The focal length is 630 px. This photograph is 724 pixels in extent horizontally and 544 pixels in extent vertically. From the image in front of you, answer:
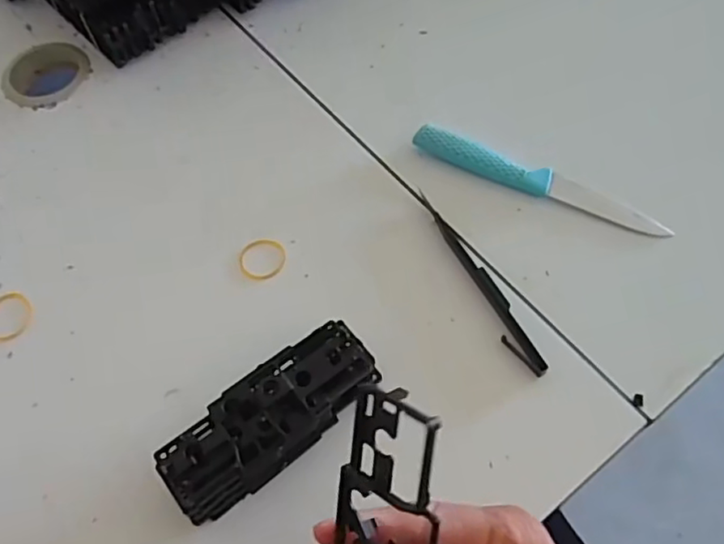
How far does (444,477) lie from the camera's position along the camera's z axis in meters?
0.350

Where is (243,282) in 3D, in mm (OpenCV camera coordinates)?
(-79, 7, 417)

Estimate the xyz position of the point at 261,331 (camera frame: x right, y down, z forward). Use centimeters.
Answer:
(-6.4, 3.8, 40.2)

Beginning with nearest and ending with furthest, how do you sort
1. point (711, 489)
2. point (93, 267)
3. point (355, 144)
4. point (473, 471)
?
point (473, 471) < point (93, 267) < point (355, 144) < point (711, 489)

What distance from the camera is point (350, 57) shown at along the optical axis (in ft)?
1.708

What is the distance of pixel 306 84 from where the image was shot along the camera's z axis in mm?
506

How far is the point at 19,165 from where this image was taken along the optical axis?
0.470 m

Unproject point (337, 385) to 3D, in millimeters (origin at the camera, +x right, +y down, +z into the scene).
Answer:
(-14, 63, 348)

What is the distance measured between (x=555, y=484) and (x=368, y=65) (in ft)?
1.134

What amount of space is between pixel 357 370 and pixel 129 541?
15.4 cm

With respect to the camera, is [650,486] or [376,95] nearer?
[376,95]

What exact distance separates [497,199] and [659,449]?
0.906 metres

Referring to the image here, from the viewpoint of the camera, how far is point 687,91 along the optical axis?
1.728 feet

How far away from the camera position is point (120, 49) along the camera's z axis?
49.9 centimetres

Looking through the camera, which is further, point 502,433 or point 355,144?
point 355,144

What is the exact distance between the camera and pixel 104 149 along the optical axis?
0.473m

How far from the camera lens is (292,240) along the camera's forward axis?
433 mm

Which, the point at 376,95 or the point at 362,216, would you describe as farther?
the point at 376,95

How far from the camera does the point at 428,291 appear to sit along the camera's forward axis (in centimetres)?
40.9

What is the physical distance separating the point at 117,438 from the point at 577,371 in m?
0.276

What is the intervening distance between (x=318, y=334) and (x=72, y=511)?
0.554 feet

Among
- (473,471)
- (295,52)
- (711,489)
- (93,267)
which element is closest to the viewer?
(473,471)

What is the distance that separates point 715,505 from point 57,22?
4.020 ft
